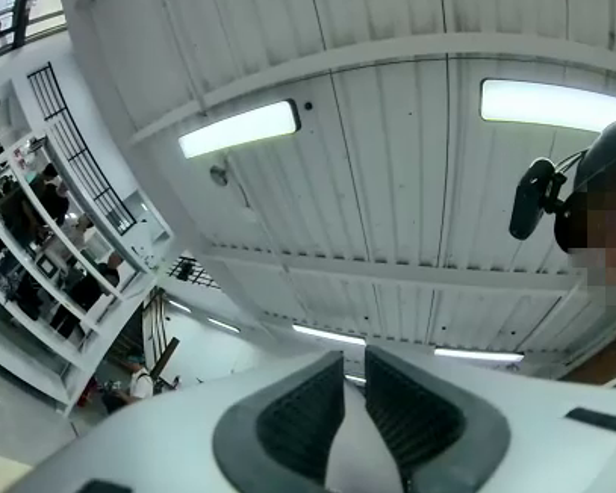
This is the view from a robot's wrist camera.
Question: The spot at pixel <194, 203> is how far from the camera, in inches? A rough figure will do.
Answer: Approximately 125 in.

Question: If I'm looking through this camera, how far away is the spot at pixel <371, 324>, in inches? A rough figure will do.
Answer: The spot at pixel <371, 324> sits about 146 in away.

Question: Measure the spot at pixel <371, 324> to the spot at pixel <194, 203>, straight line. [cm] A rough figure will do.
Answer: Close to 334 cm.

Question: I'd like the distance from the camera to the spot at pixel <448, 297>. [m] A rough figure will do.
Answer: That's 2.45 m.

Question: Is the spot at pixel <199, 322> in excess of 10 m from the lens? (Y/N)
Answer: N.

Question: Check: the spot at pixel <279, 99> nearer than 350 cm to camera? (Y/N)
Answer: Y.

